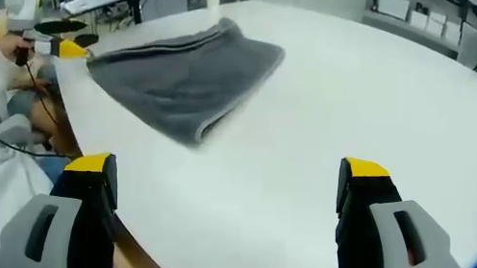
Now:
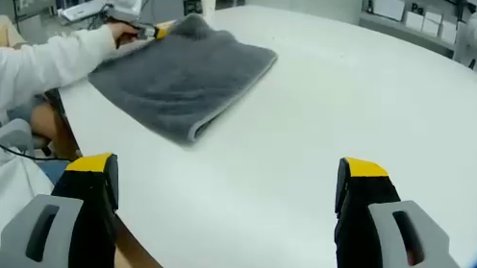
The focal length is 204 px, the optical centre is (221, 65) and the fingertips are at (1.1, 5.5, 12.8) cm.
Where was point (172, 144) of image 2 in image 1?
[177, 144]
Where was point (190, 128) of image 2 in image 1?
[196, 128]
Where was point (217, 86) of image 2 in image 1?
[224, 84]
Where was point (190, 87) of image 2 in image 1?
[197, 85]
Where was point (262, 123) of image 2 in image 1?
[270, 123]
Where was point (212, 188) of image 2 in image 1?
[218, 191]
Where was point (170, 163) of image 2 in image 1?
[175, 163]
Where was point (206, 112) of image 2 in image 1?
[213, 111]
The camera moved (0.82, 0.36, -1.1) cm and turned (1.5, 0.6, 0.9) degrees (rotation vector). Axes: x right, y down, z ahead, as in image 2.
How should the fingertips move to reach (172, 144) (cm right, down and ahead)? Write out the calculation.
Match in image 1: (177, 144)
Lens distortion: small
Without the rotation = (177, 144) rotated by (-1.5, -0.6, -0.9) degrees = (176, 151)
Shift in y = 151 - 144 = 7 px, too small to triangulate
Depth by eye ≈ 25.4 cm
Right of the camera ≈ -6.6 cm
Down from the camera ≈ 10.6 cm
Offset = (right, down, depth) - fingertips = (-6.6, 10.6, 25.4) - (1.1, 5.5, 12.8) = (-7.7, 5.1, 12.6) cm
Between the fingers? no
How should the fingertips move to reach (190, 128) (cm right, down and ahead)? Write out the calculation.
Match in image 1: (196, 128)
Lens distortion: small
Without the rotation = (196, 128) rotated by (-1.5, -0.6, -0.9) degrees = (195, 134)
Shift in y = 134 - 128 = 6 px, too small to triangulate
Depth by eye ≈ 25.2 cm
Right of the camera ≈ -4.1 cm
Down from the camera ≈ 8.1 cm
Offset = (right, down, depth) - fingertips = (-4.1, 8.1, 25.2) - (1.1, 5.5, 12.8) = (-5.2, 2.6, 12.4) cm
Between the fingers? no
